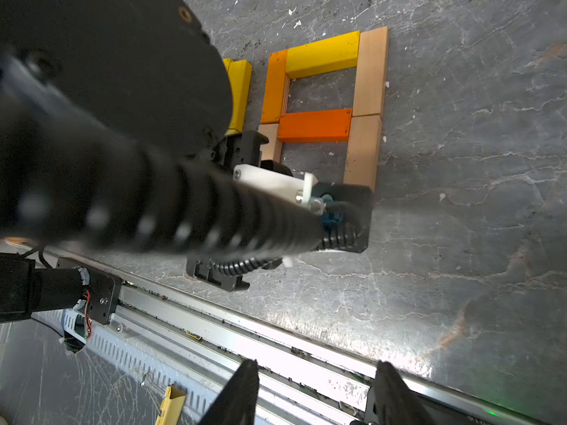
### Could you estimate how far the orange-yellow block at column 323, row 125 is from the camera? Measure in inches. Use a full sentence.
By my estimate, the orange-yellow block at column 323, row 125 is 10.9 in from the camera.

### Looking at the orange-yellow block at column 323, row 125, how wide is it? Measure in inches. Use a full sentence.
The span of the orange-yellow block at column 323, row 125 from edge to edge is 1.3 in.

### how long is the yellow block at column 326, row 55
Measure in inches. Use a full sentence.
The overall length of the yellow block at column 326, row 55 works out to 3.5 in.

### what is distance of the yellow block at column 326, row 55 to the camera
Measure in inches. Use a full sentence.
The yellow block at column 326, row 55 lies at roughly 11.3 in from the camera.

